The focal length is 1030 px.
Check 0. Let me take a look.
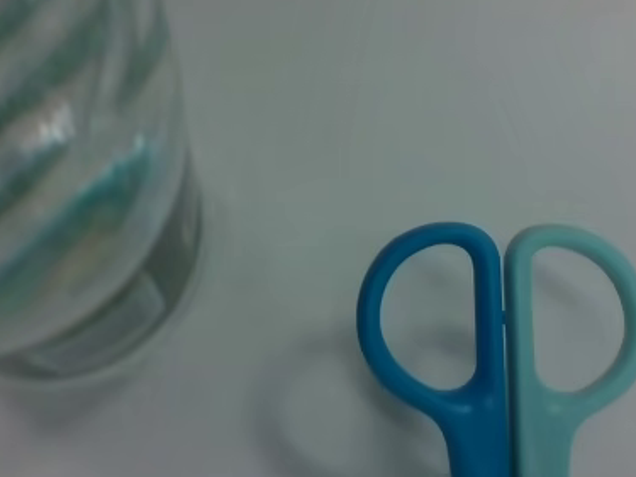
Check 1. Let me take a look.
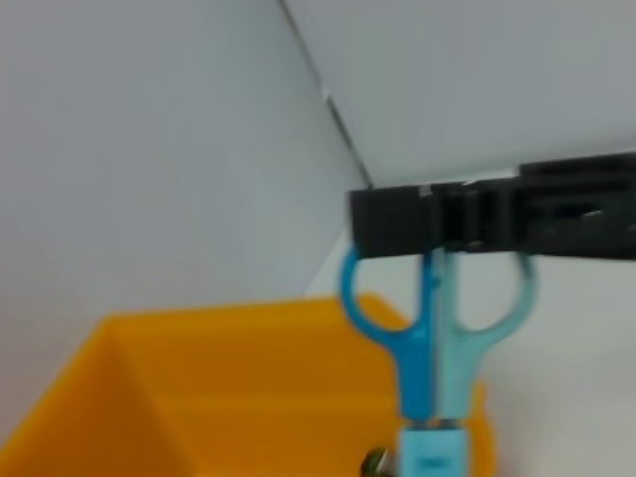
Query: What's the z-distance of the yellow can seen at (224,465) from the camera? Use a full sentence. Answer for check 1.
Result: The yellow can seen at (224,465) lies at roughly 0.608 m from the camera.
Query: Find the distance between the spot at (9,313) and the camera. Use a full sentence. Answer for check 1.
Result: Seen from the camera, the spot at (9,313) lies at a depth of 0.537 m.
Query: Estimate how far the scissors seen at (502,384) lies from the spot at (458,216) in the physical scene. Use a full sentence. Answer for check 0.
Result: The direct distance between the spot at (458,216) and the scissors seen at (502,384) works out to 0.047 m.
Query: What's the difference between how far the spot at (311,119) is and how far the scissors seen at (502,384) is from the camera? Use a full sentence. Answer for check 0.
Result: The depth of the spot at (311,119) exceeds that of the scissors seen at (502,384) by 0.037 m.
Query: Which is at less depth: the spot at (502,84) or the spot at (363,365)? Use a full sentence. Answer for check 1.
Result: Out of the spot at (502,84) and the spot at (363,365), closest to the camera is the spot at (363,365).
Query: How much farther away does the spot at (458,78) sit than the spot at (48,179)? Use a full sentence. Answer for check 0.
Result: How much farther the spot at (458,78) is than the spot at (48,179) from the camera: 0.126 m.
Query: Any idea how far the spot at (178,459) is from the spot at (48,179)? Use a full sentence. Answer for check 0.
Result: Taking depth into account, the spot at (178,459) and the spot at (48,179) are 0.120 m apart.
